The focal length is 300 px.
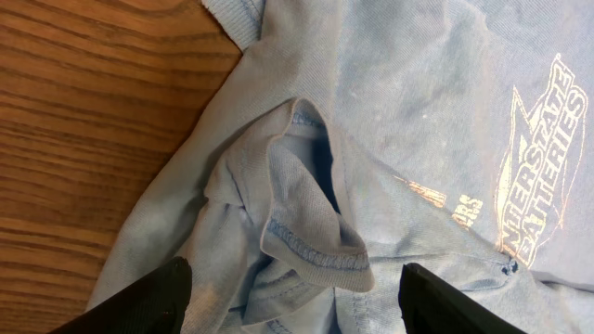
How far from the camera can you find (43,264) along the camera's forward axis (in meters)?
0.130

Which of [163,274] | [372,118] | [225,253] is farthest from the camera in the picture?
[372,118]

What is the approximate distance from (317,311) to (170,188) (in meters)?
0.089

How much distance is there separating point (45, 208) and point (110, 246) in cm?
3.1

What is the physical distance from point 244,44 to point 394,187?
99mm

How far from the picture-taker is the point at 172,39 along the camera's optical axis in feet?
0.423

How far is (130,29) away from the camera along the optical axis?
0.411 ft

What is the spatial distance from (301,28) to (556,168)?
0.171 metres

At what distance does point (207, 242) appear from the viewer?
0.123 metres

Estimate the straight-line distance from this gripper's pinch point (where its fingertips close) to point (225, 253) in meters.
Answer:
0.041

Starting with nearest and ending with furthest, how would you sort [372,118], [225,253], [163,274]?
[163,274]
[225,253]
[372,118]

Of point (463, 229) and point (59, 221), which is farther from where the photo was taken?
point (463, 229)

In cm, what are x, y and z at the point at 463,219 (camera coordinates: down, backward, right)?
(2.9, -16.7, 9.2)

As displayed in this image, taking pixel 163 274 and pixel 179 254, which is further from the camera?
pixel 179 254

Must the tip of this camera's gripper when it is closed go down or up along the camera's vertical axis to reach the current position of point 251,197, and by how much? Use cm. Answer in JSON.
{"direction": "up", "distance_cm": 2.2}

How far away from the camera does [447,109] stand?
0.514ft

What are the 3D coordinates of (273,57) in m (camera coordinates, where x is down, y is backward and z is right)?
(-0.047, -0.130, -0.011)

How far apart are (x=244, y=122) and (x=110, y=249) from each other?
0.084 m

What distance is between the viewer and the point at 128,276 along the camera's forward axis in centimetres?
13.0

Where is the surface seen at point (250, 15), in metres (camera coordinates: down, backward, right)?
(-0.068, -0.134, -0.021)

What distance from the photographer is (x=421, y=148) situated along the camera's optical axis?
0.157 metres

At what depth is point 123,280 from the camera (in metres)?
0.129

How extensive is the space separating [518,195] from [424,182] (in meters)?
0.064

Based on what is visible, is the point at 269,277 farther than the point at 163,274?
Yes

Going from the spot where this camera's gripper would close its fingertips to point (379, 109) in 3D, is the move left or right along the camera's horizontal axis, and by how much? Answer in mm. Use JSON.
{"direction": "right", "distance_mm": 41}

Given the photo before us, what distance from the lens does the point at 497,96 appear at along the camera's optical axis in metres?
0.163

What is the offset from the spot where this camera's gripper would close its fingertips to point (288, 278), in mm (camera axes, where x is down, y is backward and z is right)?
(14, -35, -3)
